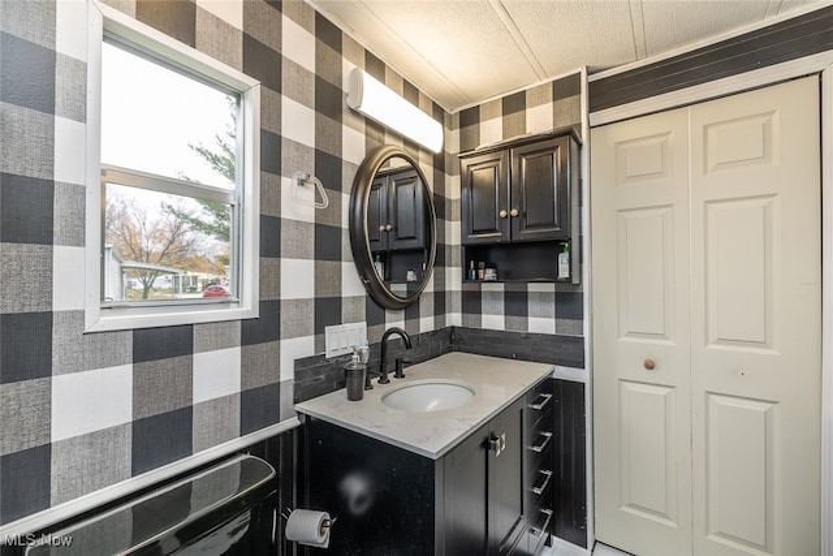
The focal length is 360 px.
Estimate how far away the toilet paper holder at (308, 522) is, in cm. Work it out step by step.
Endpoints: (285, 521), (335, 521)
Real size ≈ 17.8 cm
Apparent size = 335 − 285 = 50 px
Depth = focal length × real size / apparent size = 360 × 17.8 / 50 = 128.2 cm
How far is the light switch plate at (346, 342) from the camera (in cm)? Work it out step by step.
Endpoints: (324, 340), (368, 341)
Real size ≈ 18.7 cm
Apparent size = √((368 − 324)² + (341 − 340)²) = 44 px
Depth = focal length × real size / apparent size = 360 × 18.7 / 44 = 153.0 cm
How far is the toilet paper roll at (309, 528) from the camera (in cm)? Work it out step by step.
Endpoints: (285, 524), (330, 531)
Real size ≈ 14.7 cm
Apparent size = √((330 − 285)² + (531 − 524)²) = 46 px
Depth = focal length × real size / apparent size = 360 × 14.7 / 46 = 115.0 cm
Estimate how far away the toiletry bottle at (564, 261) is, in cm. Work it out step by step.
Endpoints: (564, 242), (563, 279)
Real size ≈ 19.0 cm
Apparent size = √((564 − 563)² + (279 − 242)²) = 37 px
Depth = focal length × real size / apparent size = 360 × 19.0 / 37 = 184.9 cm
